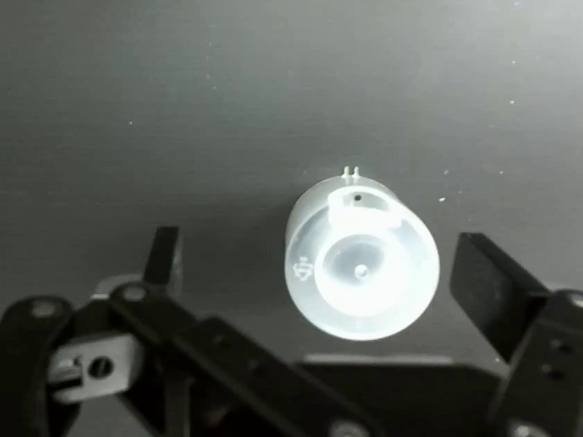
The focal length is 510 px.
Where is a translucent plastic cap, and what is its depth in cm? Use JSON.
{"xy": [362, 249], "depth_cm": 19.4}
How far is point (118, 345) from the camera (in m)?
0.11
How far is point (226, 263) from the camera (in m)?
0.26
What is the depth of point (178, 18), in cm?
24.1
